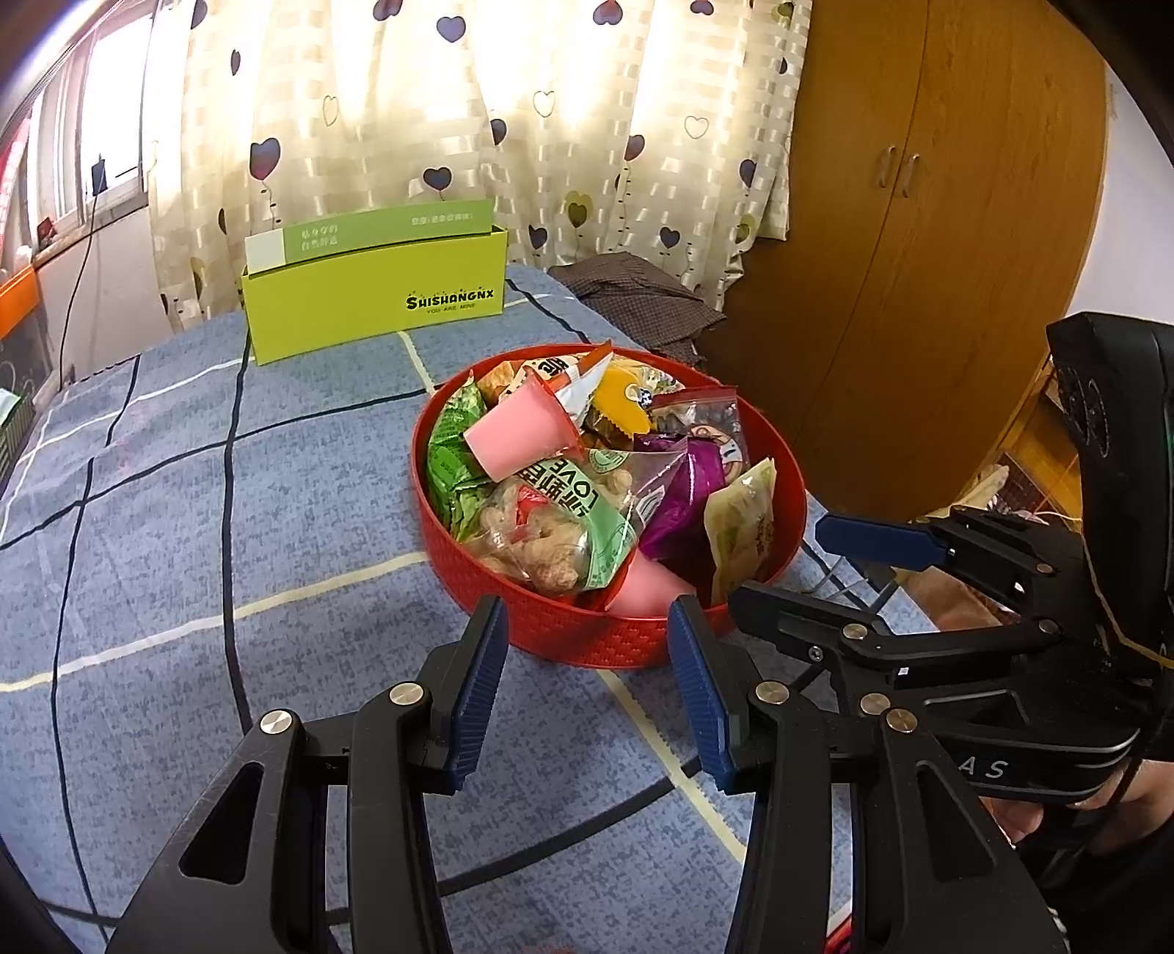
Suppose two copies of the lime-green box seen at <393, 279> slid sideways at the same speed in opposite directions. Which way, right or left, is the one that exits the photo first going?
Left

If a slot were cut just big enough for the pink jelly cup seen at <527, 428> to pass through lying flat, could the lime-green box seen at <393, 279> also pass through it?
No

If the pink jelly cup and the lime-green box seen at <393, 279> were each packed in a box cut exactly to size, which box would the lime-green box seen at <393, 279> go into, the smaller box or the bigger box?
The bigger box

